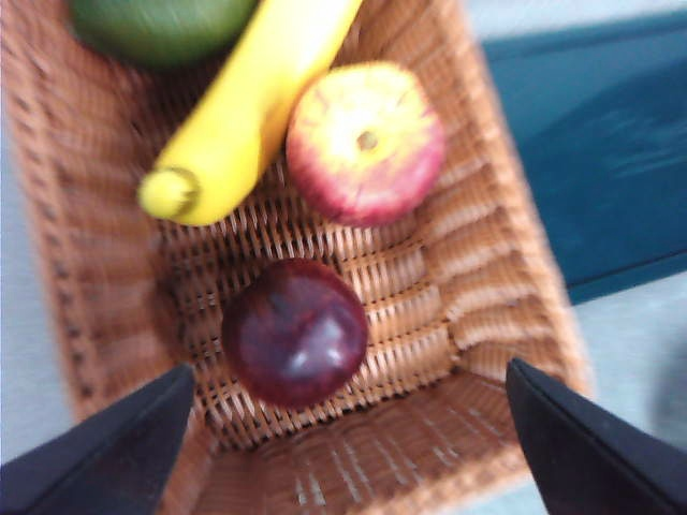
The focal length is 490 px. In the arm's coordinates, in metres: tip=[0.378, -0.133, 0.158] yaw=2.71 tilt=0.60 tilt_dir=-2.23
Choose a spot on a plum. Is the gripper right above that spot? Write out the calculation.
Plum: pixel (295, 334)
Spot straight below the gripper: (329, 374)
Gap right in the image ≈ -0.012 m
Gap up in the image ≈ 0.015 m
Image right, in the arm's axes = (cos(yaw), sin(yaw)) = (cos(2.71), sin(2.71)) = (-0.908, 0.418)
Image up, in the arm's axes = (-sin(yaw), cos(yaw)) = (-0.418, -0.908)
Move = gap right × image right + gap up × image up = -0.012 × (-0.908, 0.418) + 0.015 × (-0.418, -0.908) = (0.005, -0.019) m
Target = tip + move = (0.378, -0.133) + (0.005, -0.019) = (0.383, -0.152) m
Length of the move = √(0.005² + (-0.019)²) = 0.01965 m
Lined up (within 0.02 m)? 0.01965 < 0.02, so yes
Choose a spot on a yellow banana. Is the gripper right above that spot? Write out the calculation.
Yellow banana: pixel (248, 107)
Spot straight below the gripper: (329, 374)
Gap right in the image ≈ -0.034 m
Gap up in the image ≈ 0.110 m
Image right, in the arm's axes = (cos(yaw), sin(yaw)) = (cos(2.71), sin(2.71)) = (-0.908, 0.418)
Image up, in the arm's axes = (-sin(yaw), cos(yaw)) = (-0.418, -0.908)
Move = gap right × image right + gap up × image up = -0.034 × (-0.908, 0.418) + 0.110 × (-0.418, -0.908) = (-0.015, -0.114) m
Target = tip + move = (0.378, -0.133) + (-0.015, -0.114) = (0.363, -0.247) m
Length of the move = √((-0.015)² + (-0.114)²) = 0.115 m
Lined up (within 0.02 m)? 0.115 ≥ 0.02, so no
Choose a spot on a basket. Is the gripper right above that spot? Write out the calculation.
Basket: pixel (98, 215)
Spot straight below the gripper: (329, 374)
Gap right in the image ≈ -0.093 m
Gap up in the image ≈ 0.064 m
Image right, in the arm's axes = (cos(yaw), sin(yaw)) = (cos(2.71), sin(2.71)) = (-0.908, 0.418)
Image up, in the arm's axes = (-sin(yaw), cos(yaw)) = (-0.418, -0.908)
Move = gap right × image right + gap up × image up = -0.093 × (-0.908, 0.418) + 0.064 × (-0.418, -0.908) = (0.058, -0.097) m
Target = tip + move = (0.378, -0.133) + (0.058, -0.097) = (0.436, -0.230) m
Length of the move = √(0.058² + (-0.097)²) = 0.113 m
Lined up (within 0.02 m)? 0.113 ≥ 0.02, so no
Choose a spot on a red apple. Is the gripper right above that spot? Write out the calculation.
Red apple: pixel (365, 143)
Spot straight below the gripper: (329, 374)
Gap right in the image ≈ 0.013 m
Gap up in the image ≈ 0.091 m
Image right, in the arm's axes = (cos(yaw), sin(yaw)) = (cos(2.71), sin(2.71)) = (-0.908, 0.418)
Image up, in the arm's axes = (-sin(yaw), cos(yaw)) = (-0.418, -0.908)
Move = gap right × image right + gap up × image up = 0.013 × (-0.908, 0.418) + 0.091 × (-0.418, -0.908) = (-0.050, -0.077) m
Target = tip + move = (0.378, -0.133) + (-0.050, -0.077) = (0.328, -0.210) m
Length of the move = √((-0.050)² + (-0.077)²) = 0.092 m
Lined up (within 0.02 m)? 0.092 ≥ 0.02, so no
